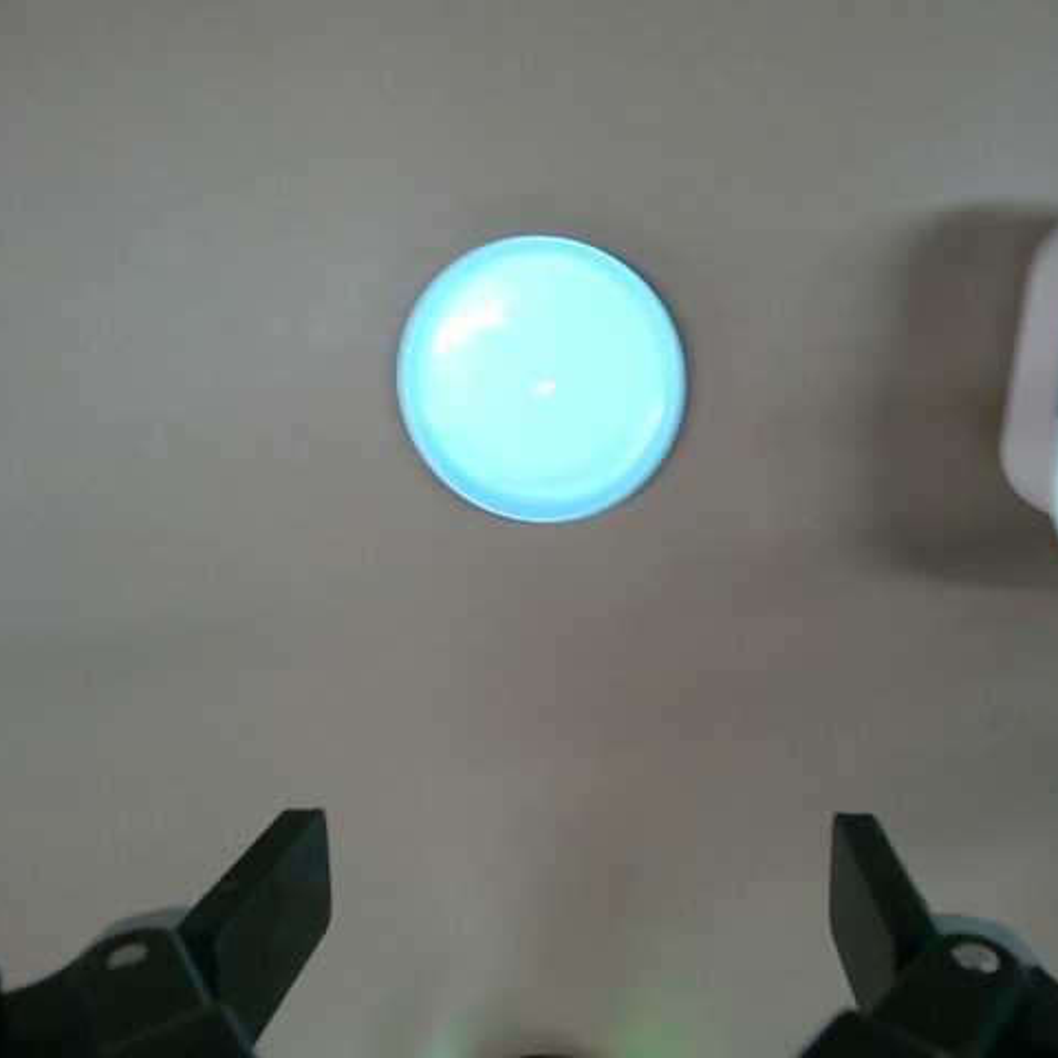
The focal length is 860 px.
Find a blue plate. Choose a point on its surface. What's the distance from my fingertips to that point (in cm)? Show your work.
Where the fingertips would meet: at (579, 861), depth ~ 16.4 cm
Blue plate: at (541, 373), depth ~ 57.1 cm
Forward = object depth - fingertip depth = 57.1 - 16.4 = 40.7 cm
Right of the fingertips ~ -5.1 cm
Down from the fingertips ~ -17.2 cm
Total distance = sqrt(forward**2 + right**2 + down**2) = sqrt(40.7**2 + (-5.1)**2 + (-17.2)**2) = 44.5 cm
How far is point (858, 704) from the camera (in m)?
0.631
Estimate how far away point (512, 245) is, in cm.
54.7
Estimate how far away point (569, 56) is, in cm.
53.5
